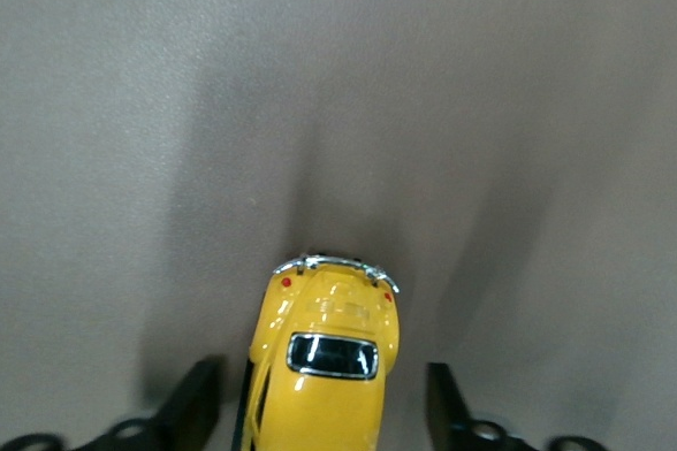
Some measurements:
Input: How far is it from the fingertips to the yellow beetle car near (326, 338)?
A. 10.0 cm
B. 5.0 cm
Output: B.
